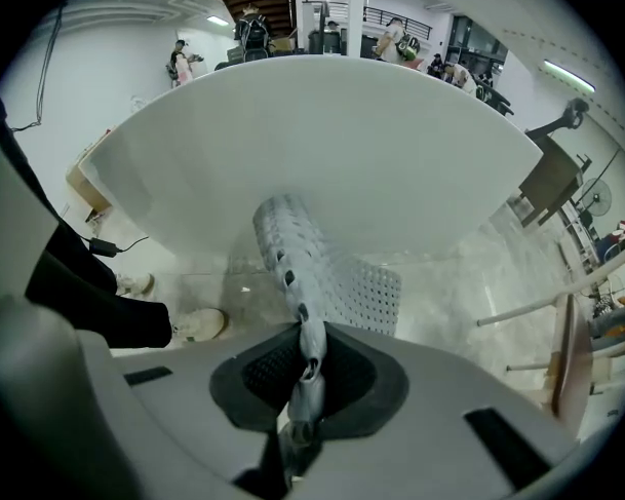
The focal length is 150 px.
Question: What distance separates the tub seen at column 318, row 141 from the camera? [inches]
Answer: 9.0in

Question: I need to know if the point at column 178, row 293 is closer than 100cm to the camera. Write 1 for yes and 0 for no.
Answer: 1

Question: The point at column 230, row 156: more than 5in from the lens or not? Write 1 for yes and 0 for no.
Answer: 1

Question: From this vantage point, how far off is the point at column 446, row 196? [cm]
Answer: 33.0cm

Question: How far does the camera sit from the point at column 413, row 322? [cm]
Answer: 47.4cm

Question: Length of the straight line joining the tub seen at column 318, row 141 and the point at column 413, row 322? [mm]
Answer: 619mm

